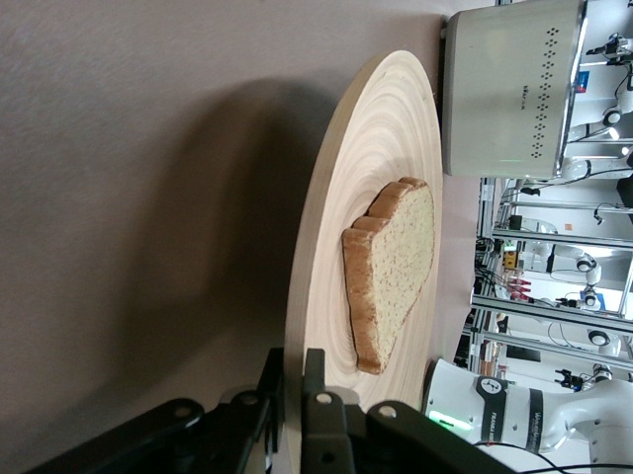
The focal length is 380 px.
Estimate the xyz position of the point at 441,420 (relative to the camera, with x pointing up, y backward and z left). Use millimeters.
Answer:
(-358, -761, -244)

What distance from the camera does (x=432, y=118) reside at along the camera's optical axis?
0.290 meters

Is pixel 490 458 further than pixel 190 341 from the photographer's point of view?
No

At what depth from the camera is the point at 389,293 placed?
0.815 feet

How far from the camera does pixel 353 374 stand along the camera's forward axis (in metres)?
0.249

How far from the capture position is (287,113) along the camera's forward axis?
0.783 feet

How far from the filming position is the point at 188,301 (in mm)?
184

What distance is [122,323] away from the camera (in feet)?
0.503

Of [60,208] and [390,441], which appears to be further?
[60,208]

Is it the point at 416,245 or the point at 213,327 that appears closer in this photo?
the point at 213,327

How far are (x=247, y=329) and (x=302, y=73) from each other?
0.166m

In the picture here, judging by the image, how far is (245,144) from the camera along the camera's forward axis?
208 mm

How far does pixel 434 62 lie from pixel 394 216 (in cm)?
41.6

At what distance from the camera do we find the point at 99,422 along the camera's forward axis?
0.149 metres

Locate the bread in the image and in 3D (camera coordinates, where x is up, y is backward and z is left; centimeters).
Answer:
[396, 267], at (-1.7, -25.3, -5.0)

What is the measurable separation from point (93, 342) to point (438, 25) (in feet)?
1.949

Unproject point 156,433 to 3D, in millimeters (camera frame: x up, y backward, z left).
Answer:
(-51, -100, 43)

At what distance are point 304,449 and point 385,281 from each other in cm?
15.7
